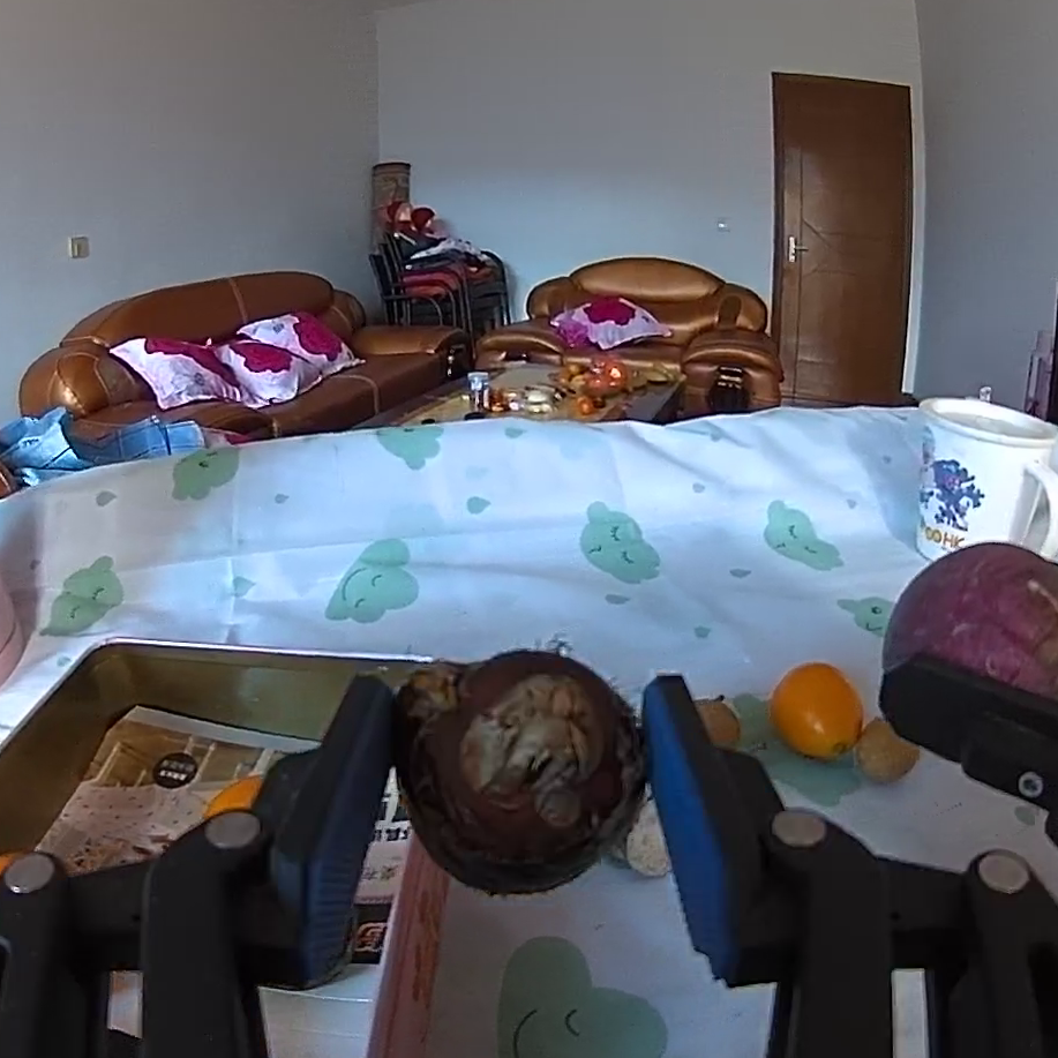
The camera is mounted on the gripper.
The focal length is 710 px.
The direction the white mug must move sideways to be horizontally centred in the image is left.
Compared with the white mug, the dark brown mangosteen sits to the left in the photo.
The answer for where the white mug is vertically in the image relative to the dark brown mangosteen is up.
